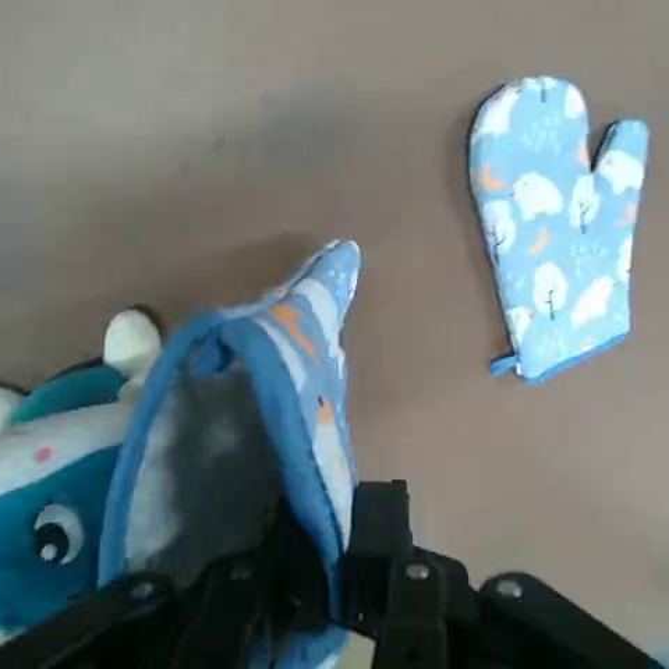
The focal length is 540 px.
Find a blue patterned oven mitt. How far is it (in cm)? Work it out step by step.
Position in the image: (556, 216)
Endpoints: (535, 383), (565, 82)
Apparent span = sqrt((565 - 535)**2 + (383 - 82)**2) = 302 px
True span ~ 25.9 cm
Distance = focal length * true span / apparent span = 540 * 25.9 / 302 = 46.3 cm
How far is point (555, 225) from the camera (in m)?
0.454
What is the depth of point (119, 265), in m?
0.358
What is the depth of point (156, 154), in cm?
34.2
